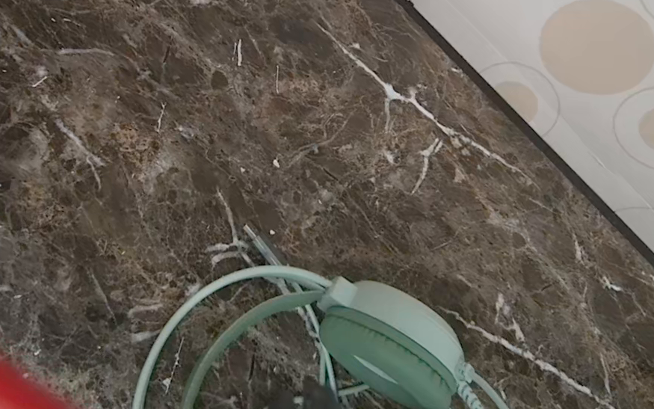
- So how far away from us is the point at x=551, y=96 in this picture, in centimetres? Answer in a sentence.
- The point at x=551, y=96 appears at a camera distance of 57 cm.
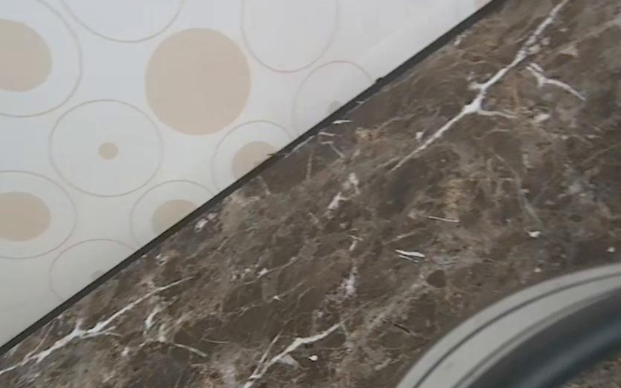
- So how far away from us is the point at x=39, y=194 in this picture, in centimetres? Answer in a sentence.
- The point at x=39, y=194 appears at a camera distance of 52 cm.
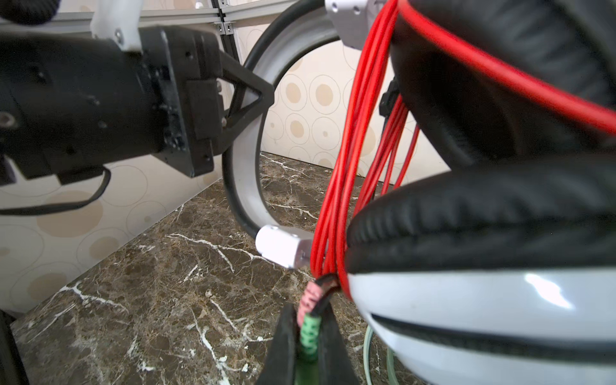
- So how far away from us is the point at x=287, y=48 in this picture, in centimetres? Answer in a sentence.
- The point at x=287, y=48 appears at a camera distance of 17 cm.
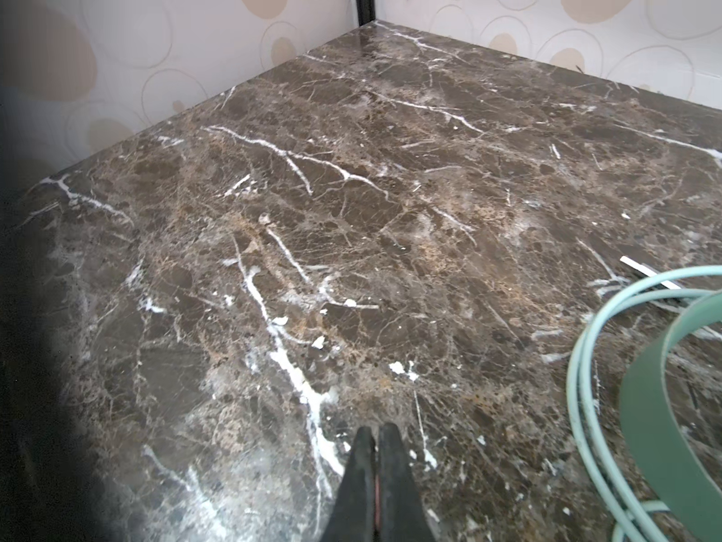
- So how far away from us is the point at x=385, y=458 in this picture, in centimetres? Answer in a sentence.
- The point at x=385, y=458 appears at a camera distance of 8 cm.
